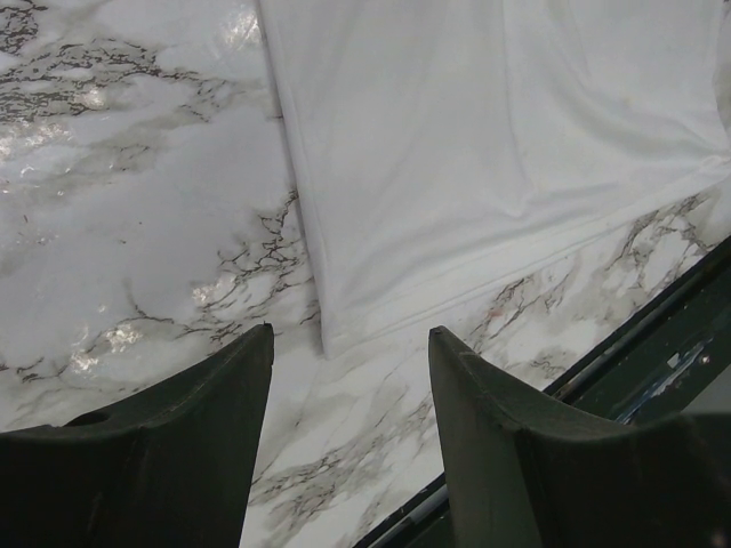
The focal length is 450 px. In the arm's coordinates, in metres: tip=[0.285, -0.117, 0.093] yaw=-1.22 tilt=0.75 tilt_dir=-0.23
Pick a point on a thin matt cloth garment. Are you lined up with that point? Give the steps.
Thin matt cloth garment: at (473, 137)
Where the gripper would land if lowered vertically: (282, 279)
Offset right in the image: about 0.108 m
Offset up in the image: about 0.067 m
Image right, in the arm's axes = (cos(yaw), sin(yaw)) = (cos(-1.22), sin(-1.22)) = (0.344, -0.939)
Image up, in the arm's axes = (-sin(yaw), cos(yaw)) = (0.939, 0.344)
Move = offset right * image right + offset up * image up = 0.108 * (0.344, -0.939) + 0.067 * (0.939, 0.344) = (0.100, -0.078) m
Goal = tip + move = (0.285, -0.117) + (0.100, -0.078) = (0.385, -0.195) m
Distance to move = sqrt(0.100^2 + (-0.078)^2) = 0.127 m
Lined up (within 0.02 m)? 0.127 >= 0.02, so no
